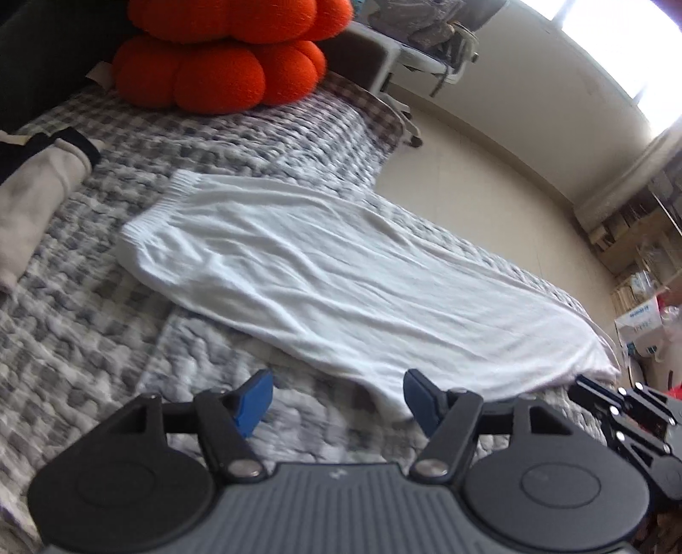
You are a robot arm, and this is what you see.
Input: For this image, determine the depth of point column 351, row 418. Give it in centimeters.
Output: 21.2 cm.
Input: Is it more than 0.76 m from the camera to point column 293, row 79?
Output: No.
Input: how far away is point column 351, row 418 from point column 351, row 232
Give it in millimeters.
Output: 165 mm.
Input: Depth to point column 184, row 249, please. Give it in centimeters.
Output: 22.7 cm.
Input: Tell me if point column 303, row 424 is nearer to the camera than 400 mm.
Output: Yes.
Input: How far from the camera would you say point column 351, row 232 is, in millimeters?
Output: 290 mm.
